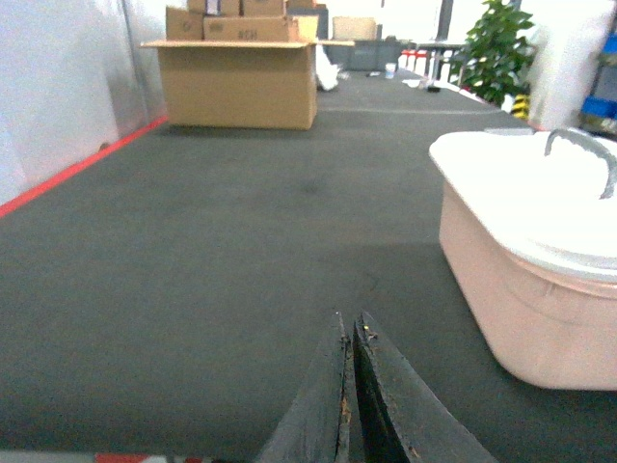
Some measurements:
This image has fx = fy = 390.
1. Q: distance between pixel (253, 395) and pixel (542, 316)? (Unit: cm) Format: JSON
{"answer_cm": 25.5}
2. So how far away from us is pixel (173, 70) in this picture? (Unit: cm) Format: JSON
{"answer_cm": 117.2}
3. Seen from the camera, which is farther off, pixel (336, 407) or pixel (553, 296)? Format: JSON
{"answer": "pixel (553, 296)"}
